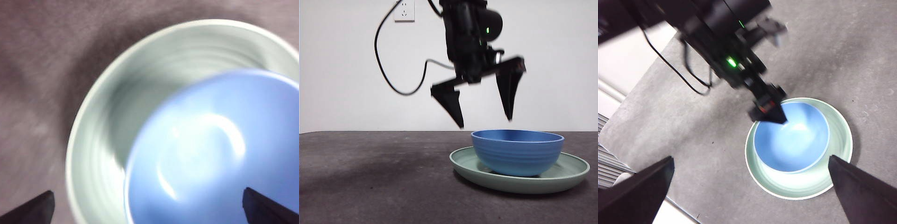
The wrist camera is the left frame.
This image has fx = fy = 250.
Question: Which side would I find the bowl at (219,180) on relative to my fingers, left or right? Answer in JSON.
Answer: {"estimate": "right"}

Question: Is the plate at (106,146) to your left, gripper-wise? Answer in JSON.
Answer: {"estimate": true}

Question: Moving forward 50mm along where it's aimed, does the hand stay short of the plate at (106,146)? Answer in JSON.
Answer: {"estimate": true}

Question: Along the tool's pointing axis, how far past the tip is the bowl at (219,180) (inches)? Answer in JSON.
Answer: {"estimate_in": 3.1}

